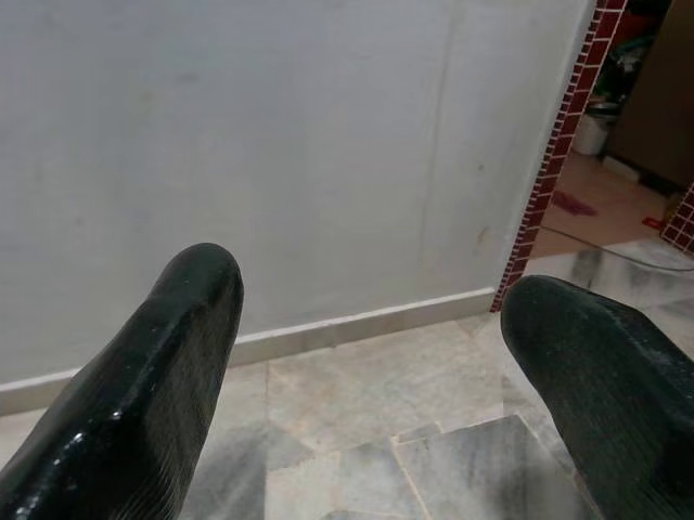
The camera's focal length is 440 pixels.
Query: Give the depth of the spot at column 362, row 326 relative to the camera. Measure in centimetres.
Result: 117.8
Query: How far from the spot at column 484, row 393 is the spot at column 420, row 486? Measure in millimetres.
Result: 296
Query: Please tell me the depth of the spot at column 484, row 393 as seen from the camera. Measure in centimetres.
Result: 109.0
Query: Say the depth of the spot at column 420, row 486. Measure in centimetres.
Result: 90.4
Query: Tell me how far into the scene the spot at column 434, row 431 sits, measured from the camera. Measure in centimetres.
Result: 100.2
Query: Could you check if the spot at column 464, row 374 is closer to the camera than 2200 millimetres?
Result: yes
